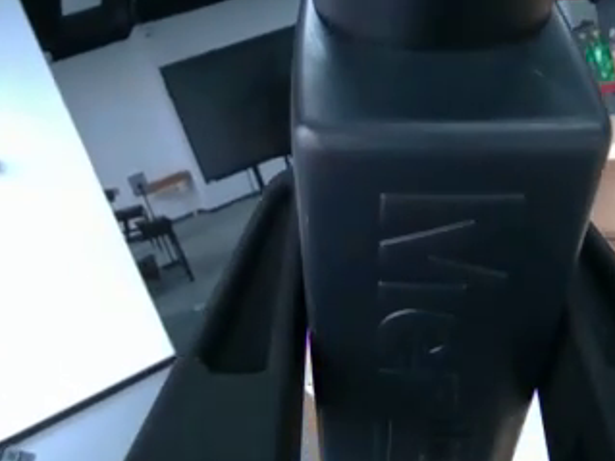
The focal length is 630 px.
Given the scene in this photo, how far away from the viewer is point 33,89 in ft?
11.37

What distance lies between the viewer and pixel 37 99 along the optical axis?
347.8 cm

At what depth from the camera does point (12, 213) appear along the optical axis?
11.471 feet

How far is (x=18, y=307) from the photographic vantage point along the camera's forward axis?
11.641ft

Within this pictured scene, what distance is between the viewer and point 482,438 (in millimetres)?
100

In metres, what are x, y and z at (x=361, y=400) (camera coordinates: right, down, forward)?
(0.008, 0.026, 0.096)

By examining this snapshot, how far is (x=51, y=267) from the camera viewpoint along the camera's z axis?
3.59 metres

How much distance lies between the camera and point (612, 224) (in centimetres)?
90.7

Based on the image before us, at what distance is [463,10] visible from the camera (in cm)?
6.8

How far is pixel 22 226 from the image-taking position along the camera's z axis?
351.7cm
